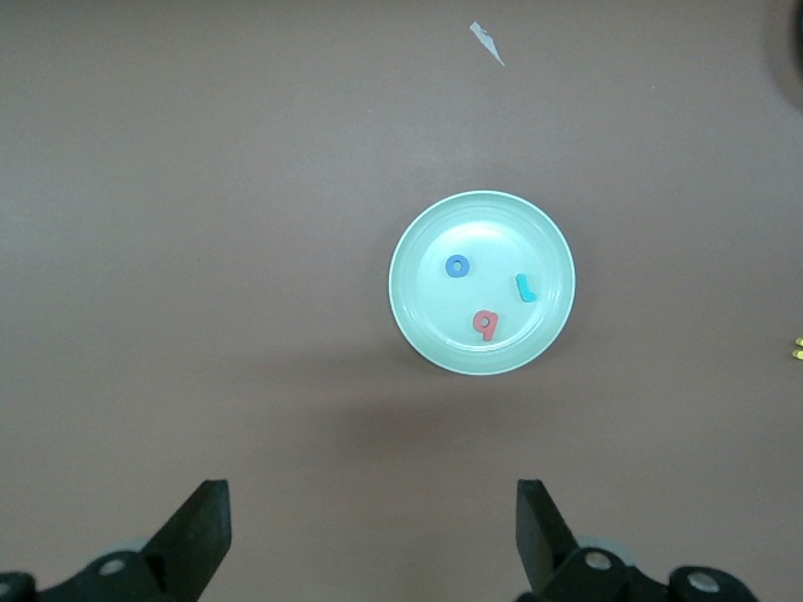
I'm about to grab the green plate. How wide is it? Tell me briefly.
The span of the green plate from edge to edge is 19.6cm.
